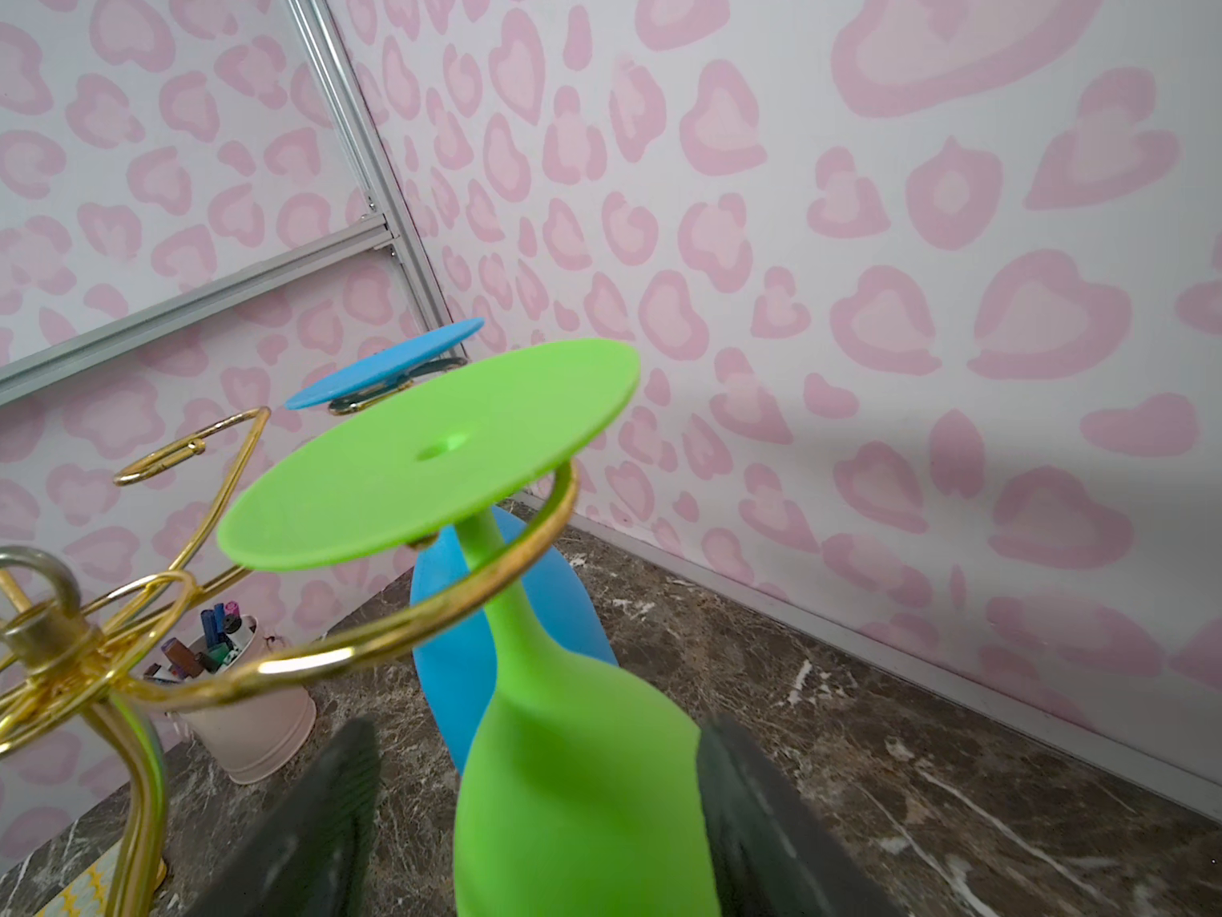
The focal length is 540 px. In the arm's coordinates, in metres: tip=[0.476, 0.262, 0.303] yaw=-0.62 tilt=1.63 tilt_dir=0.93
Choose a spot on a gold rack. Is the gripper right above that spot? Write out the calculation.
Gold rack: pixel (76, 658)
Where the gripper would land: (557, 806)
Gap right in the image: about -0.089 m
Gap up in the image: about 0.020 m
Image right, in the arm's axes = (cos(yaw), sin(yaw)) = (cos(-0.62), sin(-0.62)) = (0.814, -0.581)
Image up, in the arm's axes = (-sin(yaw), cos(yaw)) = (0.581, 0.814)
Move = gap right * image right + gap up * image up = -0.089 * (0.814, -0.581) + 0.020 * (0.581, 0.814) = (-0.061, 0.068) m
Goal = tip + move = (0.476, 0.262) + (-0.061, 0.068) = (0.415, 0.330) m
Length of the move = sqrt((-0.061)^2 + 0.068^2) = 0.091 m
Lined up (within 0.02 m)? 0.091 >= 0.02, so no
